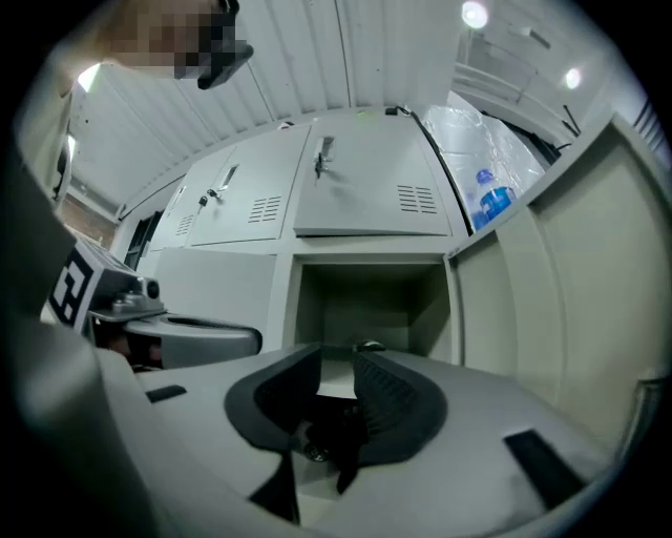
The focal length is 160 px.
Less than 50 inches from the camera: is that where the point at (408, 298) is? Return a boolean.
true
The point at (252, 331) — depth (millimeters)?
The distance from the camera to the point at (252, 331) is 121 millimeters.
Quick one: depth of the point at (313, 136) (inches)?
The distance between the lens and the point at (313, 136) is 14.5 inches.
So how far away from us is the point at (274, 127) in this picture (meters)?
The range from the camera to the point at (274, 127) is 1.109 meters.
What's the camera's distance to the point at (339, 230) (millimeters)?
The depth of the point at (339, 230) is 238 millimeters.
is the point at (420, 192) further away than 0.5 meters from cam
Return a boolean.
false
